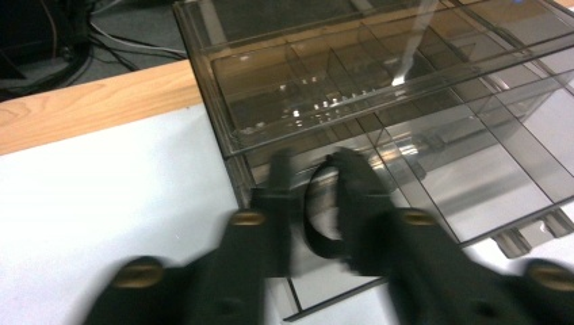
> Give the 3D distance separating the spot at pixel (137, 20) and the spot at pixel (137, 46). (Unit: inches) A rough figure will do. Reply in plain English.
The real-world distance between the spot at pixel (137, 20) and the spot at pixel (137, 46) is approximately 9 inches.
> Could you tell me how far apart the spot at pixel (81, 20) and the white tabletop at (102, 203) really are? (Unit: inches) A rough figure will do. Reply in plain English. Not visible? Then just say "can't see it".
The estimated distance from the white tabletop at (102, 203) to the spot at pixel (81, 20) is 61 inches.
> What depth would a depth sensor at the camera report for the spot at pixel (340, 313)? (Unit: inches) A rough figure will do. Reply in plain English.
The distance from the camera to the spot at pixel (340, 313) is 7 inches.
